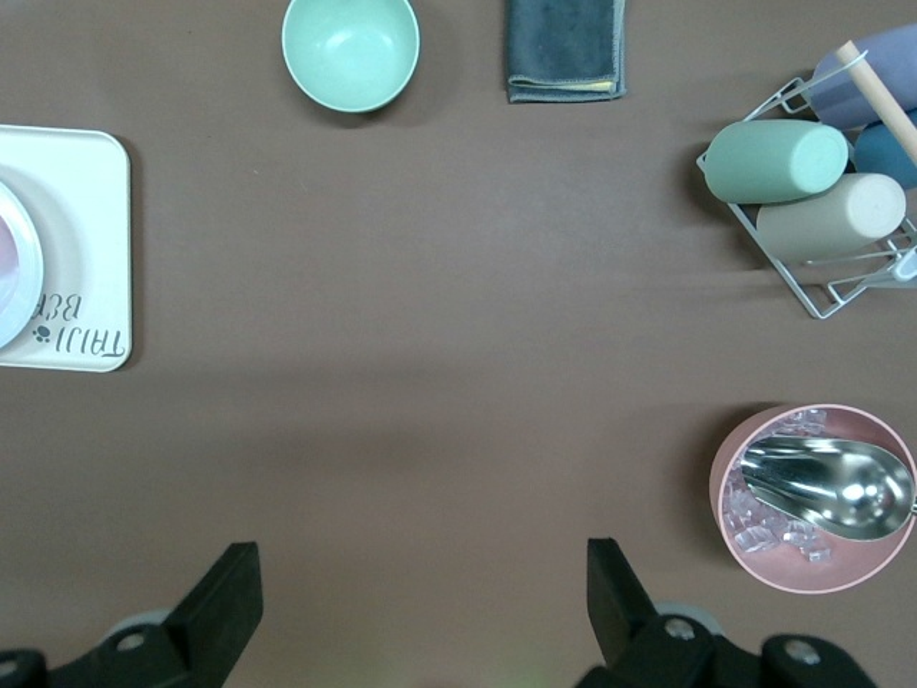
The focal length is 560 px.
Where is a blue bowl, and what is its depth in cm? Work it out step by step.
Location: (351, 50)
Endpoints: (284, 56), (417, 56)
Size in pixels = 417 - 284 = 133 px
Real size: about 13.3 cm
Depth = focal length * real size / size in pixels = 560 * 13.3 / 133 = 56.0 cm
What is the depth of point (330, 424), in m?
0.64
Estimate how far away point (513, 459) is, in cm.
64.1
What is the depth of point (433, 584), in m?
0.66
